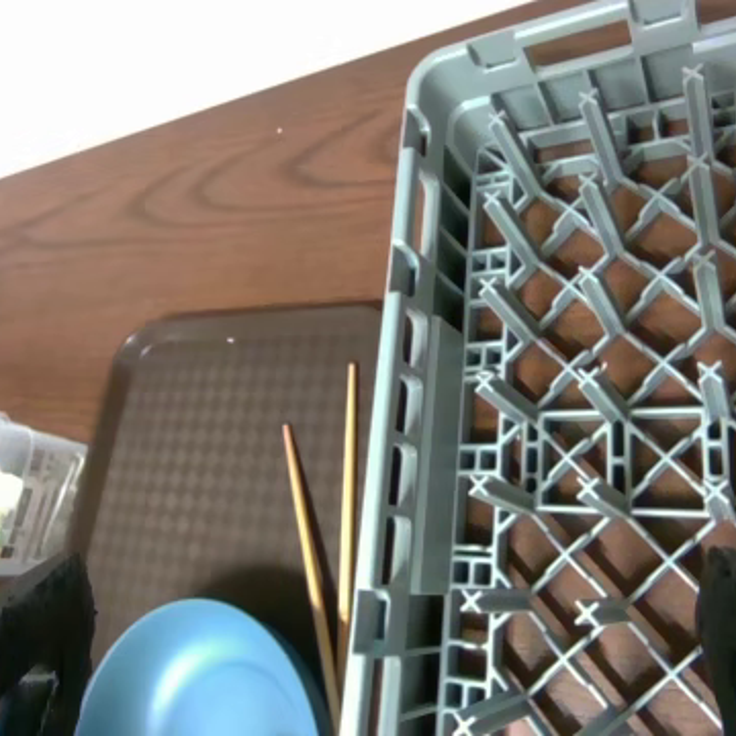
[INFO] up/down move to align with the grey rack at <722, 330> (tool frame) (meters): 0.062 down
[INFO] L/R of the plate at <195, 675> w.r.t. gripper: left
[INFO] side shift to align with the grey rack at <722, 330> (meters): 0.174 right
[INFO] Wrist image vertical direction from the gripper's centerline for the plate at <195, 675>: down
